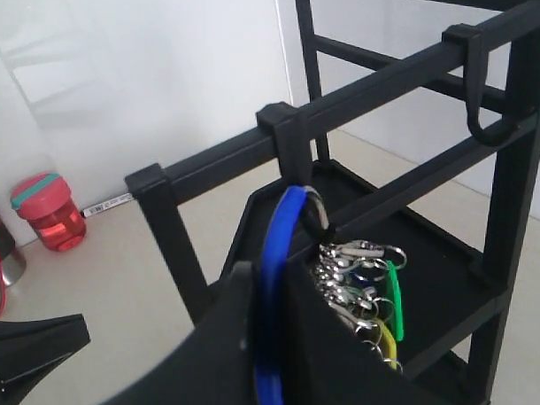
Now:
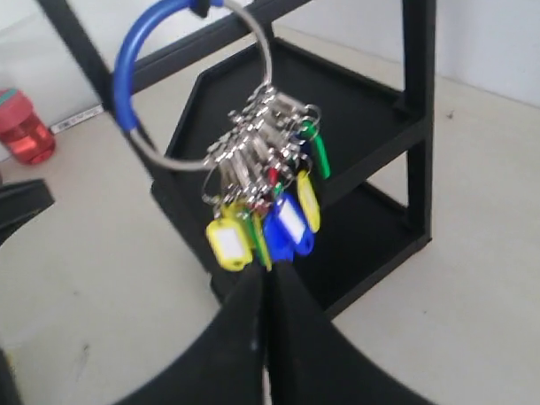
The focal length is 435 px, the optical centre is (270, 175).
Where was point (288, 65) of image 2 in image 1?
[343, 194]
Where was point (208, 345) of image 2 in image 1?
on the gripper
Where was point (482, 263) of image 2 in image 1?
out of view
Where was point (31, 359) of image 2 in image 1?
out of view
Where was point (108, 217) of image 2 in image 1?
[132, 322]
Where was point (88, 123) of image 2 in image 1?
[120, 209]
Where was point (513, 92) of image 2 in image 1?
out of view
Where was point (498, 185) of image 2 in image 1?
out of view
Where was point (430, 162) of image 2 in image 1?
[503, 329]
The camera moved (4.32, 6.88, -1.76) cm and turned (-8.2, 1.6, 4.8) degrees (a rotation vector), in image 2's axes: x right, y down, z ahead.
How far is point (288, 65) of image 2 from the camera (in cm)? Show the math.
Match in image 1: (343, 194)
Lens distortion: small
With the camera's turn undone = (343, 194) rotated by (8.2, -1.6, -4.8) degrees = (330, 126)
Shift in y = 126 − 65 = 61 px
Pixels from centre = 126 − 175 = -49 px
Depth = (focal length × move down − pixels from centre × move ahead) / shift = (435 × 6.88 − (-49) × (-1.76)) / 61 = (2992.8 − 86.24) / 61 = 2906.56 / 61 = 47.6 cm
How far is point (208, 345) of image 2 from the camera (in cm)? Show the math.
Match in image 1: it moves with the camera, so can't triangulate
Depth by eye ≈ 7.8 cm
